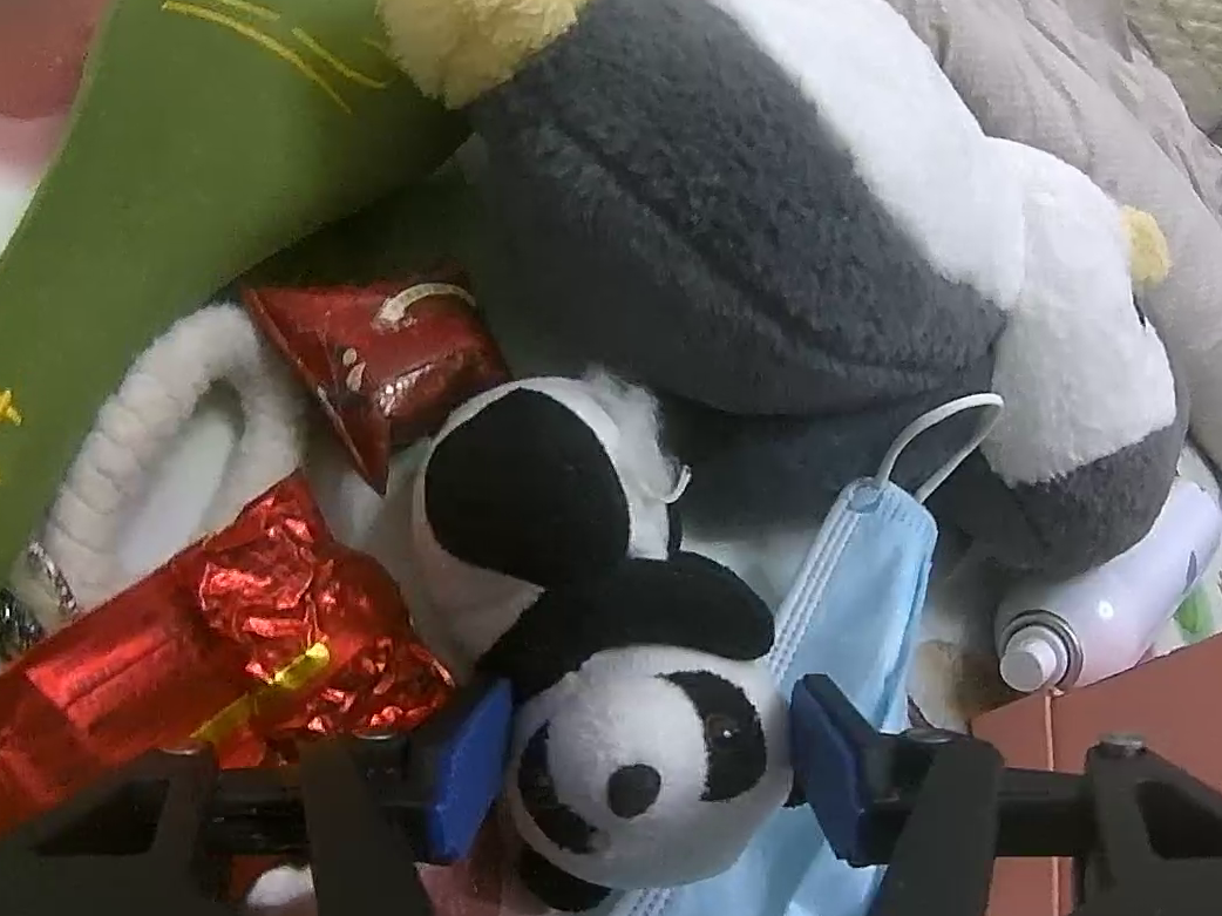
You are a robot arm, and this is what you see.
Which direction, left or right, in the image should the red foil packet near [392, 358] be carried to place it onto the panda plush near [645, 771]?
right

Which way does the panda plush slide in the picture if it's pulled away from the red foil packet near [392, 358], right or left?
right

